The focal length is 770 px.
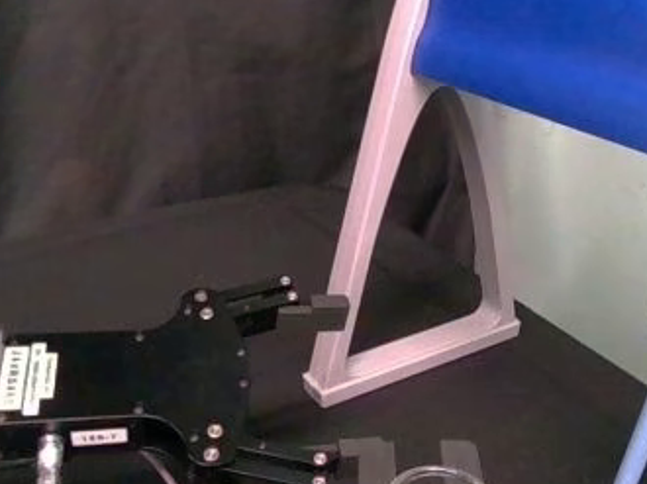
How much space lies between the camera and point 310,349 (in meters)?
0.551

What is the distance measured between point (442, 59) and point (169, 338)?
0.664 ft

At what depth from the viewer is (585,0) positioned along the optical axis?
1.083ft

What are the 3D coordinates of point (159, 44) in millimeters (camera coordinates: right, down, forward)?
(-150, -183, 711)

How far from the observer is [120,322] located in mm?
597

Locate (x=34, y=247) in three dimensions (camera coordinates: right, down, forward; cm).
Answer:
(-25.9, 0.5, 70.4)

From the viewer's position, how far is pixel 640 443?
0.946ft

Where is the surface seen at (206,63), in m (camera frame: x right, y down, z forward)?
(-0.111, -0.171, 0.737)

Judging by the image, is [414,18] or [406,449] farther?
[406,449]

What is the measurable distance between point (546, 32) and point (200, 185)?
49.5 cm

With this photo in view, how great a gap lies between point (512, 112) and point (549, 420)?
59.2 centimetres

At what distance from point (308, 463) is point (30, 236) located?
1.647 feet

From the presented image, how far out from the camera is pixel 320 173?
33.29 inches

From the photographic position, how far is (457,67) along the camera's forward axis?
0.398 m

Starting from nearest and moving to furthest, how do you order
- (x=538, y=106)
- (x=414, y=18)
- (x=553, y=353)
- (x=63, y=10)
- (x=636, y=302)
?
(x=538, y=106)
(x=414, y=18)
(x=553, y=353)
(x=63, y=10)
(x=636, y=302)

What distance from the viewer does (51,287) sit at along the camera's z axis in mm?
644

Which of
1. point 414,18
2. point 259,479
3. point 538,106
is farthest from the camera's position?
point 414,18

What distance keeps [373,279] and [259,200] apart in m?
0.192

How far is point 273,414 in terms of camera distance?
489 millimetres

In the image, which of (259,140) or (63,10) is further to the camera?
(259,140)

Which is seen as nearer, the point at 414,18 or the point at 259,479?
the point at 259,479

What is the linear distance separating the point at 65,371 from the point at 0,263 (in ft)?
1.328

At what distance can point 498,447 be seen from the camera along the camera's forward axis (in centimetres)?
46.0
